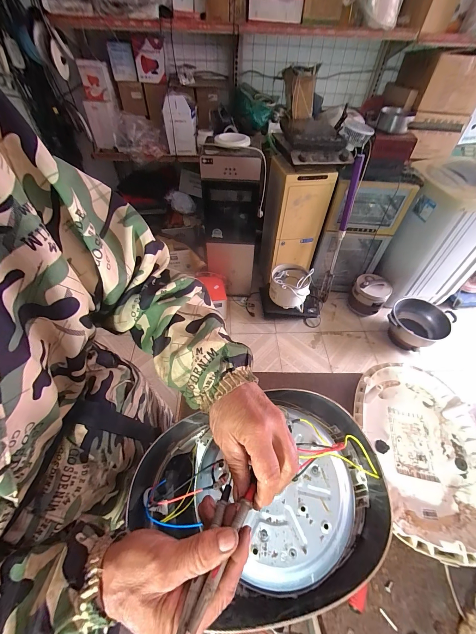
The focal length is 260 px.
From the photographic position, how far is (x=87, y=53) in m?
1.31

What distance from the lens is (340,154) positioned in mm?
1095

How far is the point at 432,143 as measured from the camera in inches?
50.70

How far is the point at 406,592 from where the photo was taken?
0.42 m

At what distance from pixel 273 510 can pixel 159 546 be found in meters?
0.17

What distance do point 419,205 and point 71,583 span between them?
164.7 cm

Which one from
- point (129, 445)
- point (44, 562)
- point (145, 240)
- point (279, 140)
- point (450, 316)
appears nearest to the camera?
point (44, 562)

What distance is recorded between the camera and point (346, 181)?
122.2cm

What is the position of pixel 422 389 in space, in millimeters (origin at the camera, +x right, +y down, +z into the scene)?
(426, 168, 598)

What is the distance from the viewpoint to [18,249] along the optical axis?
21.7cm

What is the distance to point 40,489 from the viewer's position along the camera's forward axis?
0.32m

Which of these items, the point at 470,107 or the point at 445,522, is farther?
the point at 470,107

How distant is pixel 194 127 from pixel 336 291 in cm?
129.4

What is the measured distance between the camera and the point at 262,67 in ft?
3.77

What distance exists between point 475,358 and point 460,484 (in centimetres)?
147.1

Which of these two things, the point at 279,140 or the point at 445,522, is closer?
the point at 445,522

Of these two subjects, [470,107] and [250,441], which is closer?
[250,441]

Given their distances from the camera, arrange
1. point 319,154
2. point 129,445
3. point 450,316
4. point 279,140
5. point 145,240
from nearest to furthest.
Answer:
1. point 145,240
2. point 129,445
3. point 319,154
4. point 279,140
5. point 450,316

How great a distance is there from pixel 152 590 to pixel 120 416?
25.6cm

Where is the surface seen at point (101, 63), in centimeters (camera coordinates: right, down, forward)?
(-68.5, -127.5, 130.3)

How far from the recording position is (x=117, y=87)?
1360 mm

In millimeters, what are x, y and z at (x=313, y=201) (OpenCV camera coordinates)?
(382, -582, 1302)

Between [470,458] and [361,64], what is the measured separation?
1.49 m
